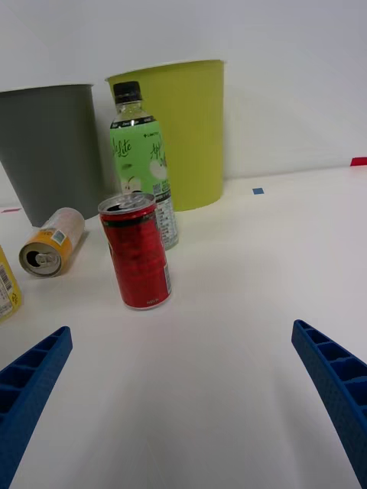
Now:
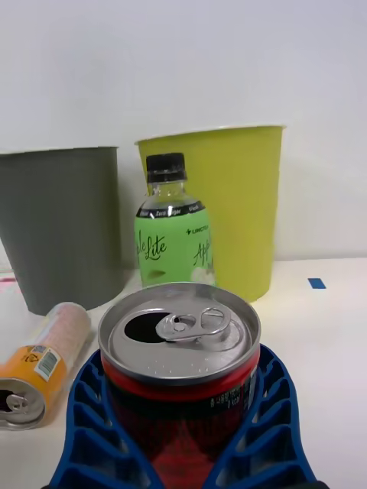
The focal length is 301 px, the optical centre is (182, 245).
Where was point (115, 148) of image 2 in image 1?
[90, 86]
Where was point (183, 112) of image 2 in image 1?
[145, 51]
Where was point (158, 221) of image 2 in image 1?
[124, 129]
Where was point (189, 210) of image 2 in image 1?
[144, 121]
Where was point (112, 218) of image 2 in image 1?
[92, 145]
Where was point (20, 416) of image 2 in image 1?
[45, 270]
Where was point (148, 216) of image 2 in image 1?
[118, 127]
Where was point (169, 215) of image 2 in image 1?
[132, 125]
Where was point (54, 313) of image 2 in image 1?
[56, 214]
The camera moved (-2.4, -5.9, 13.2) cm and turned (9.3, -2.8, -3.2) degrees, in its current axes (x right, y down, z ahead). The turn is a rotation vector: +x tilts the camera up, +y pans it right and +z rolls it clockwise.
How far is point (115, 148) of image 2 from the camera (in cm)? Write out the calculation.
Same point in image 1: (90, 86)
Lens distortion: small
Corrected for the turn = (90, 86) rotated by (-9.3, 2.8, 3.2) degrees = (118, 142)
Disparity in y = 142 - 148 = -6 px, too small to triangulate
Depth by eye ≈ 42.9 cm
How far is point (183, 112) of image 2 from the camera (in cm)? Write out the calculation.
Same point in image 1: (145, 51)
Lens distortion: small
Corrected for the turn = (145, 51) rotated by (-9.3, 2.8, 3.2) degrees = (171, 113)
Disparity in x = 171 - 183 = -12 px
Pixels from centre = 171 - 182 = -11 px
Depth = (focal length · move right - pixels from centre · move ahead) / disparity = (301 · (-2.4) - (-11) · 13.2) / (-12) = (-722.4 - (-145.2)) / (-12) = -577.2 / (-12) = 48.1 cm
